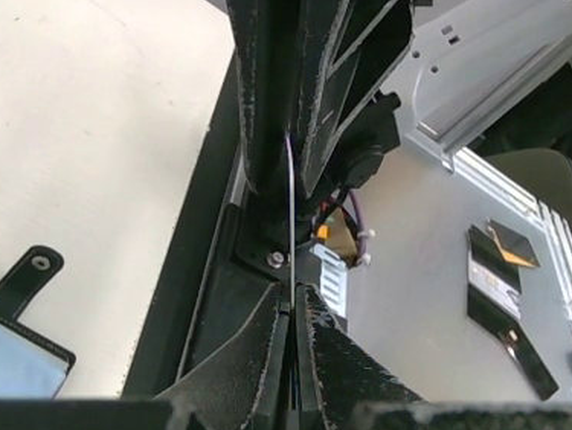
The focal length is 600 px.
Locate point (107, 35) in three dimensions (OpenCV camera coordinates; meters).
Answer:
(-0.161, -0.162, 0.545)

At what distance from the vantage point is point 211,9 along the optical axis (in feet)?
2.23

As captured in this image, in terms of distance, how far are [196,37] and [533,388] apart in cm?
51.6

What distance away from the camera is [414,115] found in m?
0.45

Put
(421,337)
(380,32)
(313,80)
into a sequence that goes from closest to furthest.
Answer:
1. (313,80)
2. (380,32)
3. (421,337)

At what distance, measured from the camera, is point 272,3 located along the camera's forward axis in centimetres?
16.9

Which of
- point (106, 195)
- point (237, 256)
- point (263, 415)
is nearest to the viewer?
point (263, 415)

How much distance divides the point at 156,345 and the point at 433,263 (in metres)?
0.36

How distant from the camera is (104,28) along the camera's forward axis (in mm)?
548

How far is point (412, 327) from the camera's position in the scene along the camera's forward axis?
0.57m

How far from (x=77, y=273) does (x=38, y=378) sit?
8.0 cm

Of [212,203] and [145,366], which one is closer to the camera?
[145,366]

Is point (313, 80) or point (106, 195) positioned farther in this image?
point (106, 195)

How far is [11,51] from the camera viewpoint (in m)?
0.47

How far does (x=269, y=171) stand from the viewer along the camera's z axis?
18.6cm

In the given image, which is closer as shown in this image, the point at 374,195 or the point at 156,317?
the point at 156,317

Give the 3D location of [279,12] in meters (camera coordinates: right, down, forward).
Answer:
(-0.002, -0.057, 0.171)

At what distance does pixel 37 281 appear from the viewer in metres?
0.35

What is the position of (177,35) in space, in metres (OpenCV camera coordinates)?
(-0.110, -0.181, 0.611)

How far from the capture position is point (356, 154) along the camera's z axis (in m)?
0.46

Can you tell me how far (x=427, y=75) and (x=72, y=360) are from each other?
1.015 feet

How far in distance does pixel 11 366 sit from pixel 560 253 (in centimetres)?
79.1

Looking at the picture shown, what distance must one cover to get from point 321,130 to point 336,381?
0.349ft
